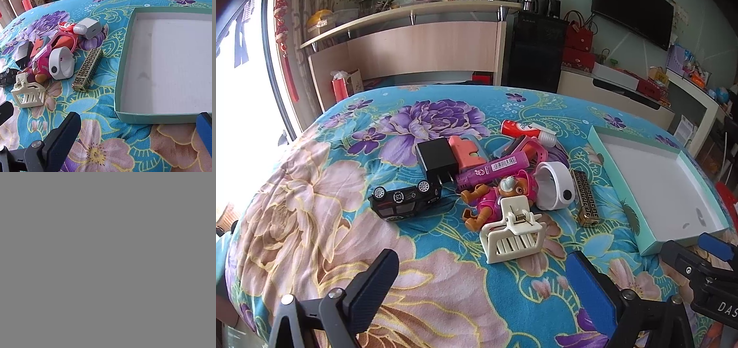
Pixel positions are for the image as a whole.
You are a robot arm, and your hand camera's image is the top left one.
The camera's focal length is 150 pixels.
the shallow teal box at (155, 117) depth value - 138 millimeters
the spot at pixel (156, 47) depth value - 221 millimeters
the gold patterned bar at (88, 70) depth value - 212 millimeters
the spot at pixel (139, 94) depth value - 182 millimeters
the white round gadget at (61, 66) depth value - 220 millimeters
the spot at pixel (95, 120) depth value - 177 millimeters
